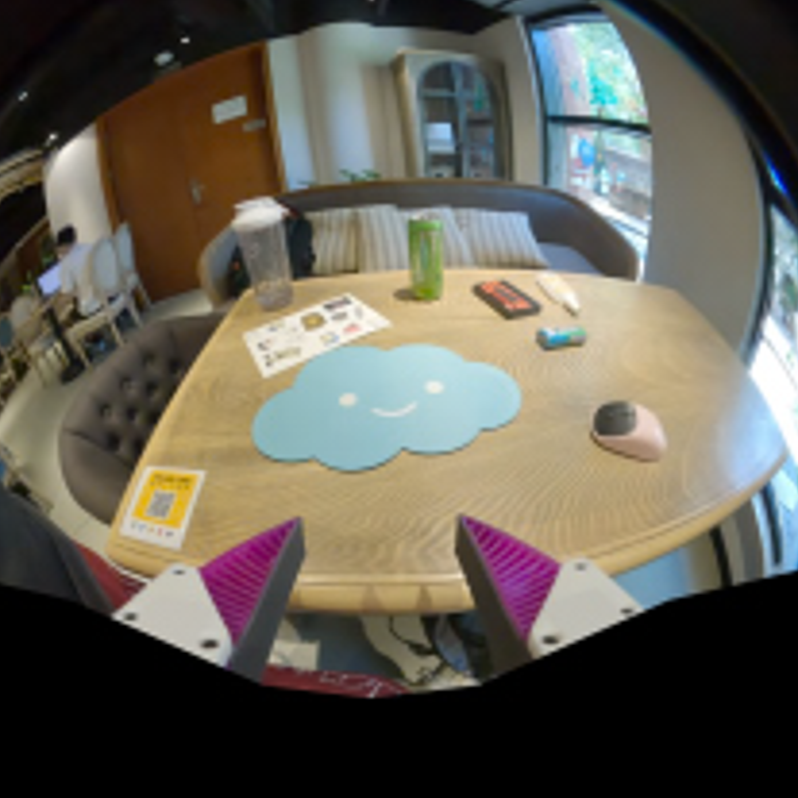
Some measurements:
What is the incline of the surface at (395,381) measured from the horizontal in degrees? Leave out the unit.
1
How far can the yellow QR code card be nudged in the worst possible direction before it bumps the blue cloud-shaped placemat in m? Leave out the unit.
0.067
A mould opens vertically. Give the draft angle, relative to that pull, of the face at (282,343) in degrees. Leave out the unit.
88
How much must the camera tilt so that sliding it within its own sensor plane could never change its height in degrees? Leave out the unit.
46
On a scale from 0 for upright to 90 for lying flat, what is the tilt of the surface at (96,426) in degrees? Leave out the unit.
11
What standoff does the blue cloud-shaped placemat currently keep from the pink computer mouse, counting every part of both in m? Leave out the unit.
0.091
